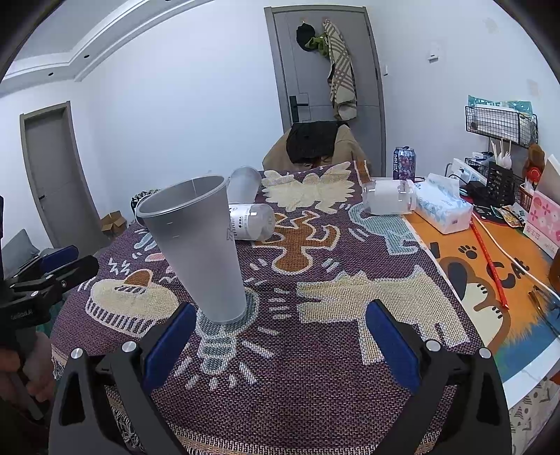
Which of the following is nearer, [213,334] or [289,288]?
[213,334]

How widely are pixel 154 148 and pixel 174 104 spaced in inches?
19.39

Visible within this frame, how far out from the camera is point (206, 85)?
1.44 m

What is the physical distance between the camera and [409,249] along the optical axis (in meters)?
0.29

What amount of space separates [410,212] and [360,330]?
0.28m

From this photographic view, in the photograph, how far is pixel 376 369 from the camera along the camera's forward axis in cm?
15.5

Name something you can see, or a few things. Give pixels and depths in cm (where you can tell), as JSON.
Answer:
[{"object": "can", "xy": [404, 163], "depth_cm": 46.8}, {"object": "tissue pack", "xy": [443, 207], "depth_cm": 30.1}, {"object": "clear jar", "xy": [389, 196]}]

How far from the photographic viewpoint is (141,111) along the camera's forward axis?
5.059 feet

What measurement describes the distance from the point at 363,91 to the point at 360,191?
1.50 metres

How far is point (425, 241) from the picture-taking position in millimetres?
311

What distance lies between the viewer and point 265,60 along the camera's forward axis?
131.7cm

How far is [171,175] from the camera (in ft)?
6.27

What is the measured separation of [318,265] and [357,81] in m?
1.81

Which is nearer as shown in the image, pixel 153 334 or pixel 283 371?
pixel 153 334

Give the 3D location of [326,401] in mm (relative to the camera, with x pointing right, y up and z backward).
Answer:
(39, -136, -140)

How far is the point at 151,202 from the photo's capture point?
17.8cm

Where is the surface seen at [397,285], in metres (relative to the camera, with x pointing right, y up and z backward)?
(0.146, -0.057, -0.236)

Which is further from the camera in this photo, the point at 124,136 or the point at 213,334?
the point at 124,136
